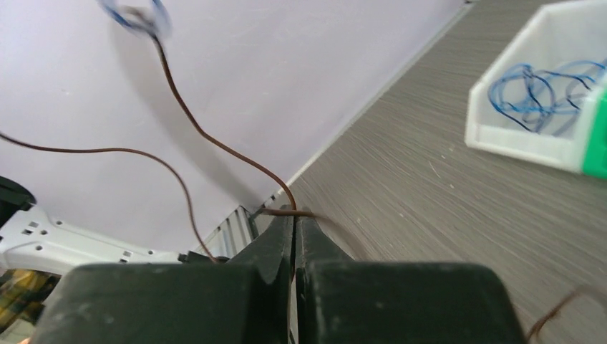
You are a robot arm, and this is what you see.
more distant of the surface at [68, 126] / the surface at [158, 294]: surface at [68, 126]
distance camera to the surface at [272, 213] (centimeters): 64.0
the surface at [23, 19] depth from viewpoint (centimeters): 48.4
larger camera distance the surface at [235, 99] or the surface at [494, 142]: surface at [235, 99]
